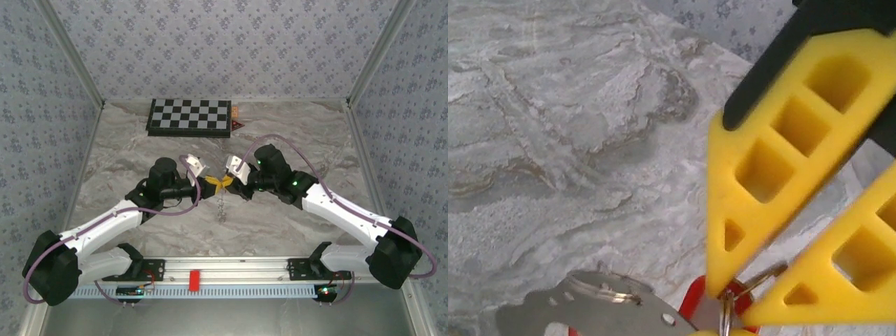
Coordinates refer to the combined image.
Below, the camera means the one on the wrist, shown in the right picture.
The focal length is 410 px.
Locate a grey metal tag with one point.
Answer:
[573,323]

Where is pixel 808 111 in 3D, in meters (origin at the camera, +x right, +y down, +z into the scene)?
(0.028, -0.012, 0.083)

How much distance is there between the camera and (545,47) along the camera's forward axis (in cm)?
50.3

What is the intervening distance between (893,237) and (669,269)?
27.0cm

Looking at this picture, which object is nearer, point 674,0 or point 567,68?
point 567,68

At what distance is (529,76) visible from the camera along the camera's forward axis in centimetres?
45.6

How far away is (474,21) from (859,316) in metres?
0.532

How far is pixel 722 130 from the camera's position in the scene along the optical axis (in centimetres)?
8.9

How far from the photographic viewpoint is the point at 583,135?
1.367ft

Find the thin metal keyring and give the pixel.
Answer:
(726,317)

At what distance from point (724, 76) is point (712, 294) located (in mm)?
523

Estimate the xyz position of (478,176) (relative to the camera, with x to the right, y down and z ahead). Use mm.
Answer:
(-154, 7, 347)

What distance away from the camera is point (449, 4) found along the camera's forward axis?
1.670 ft

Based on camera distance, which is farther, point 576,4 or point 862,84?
point 576,4

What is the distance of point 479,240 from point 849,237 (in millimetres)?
289

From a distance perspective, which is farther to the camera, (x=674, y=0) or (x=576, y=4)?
(x=674, y=0)

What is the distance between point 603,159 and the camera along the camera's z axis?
0.400 m

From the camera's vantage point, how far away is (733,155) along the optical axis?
88mm

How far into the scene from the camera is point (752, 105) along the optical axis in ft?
0.286
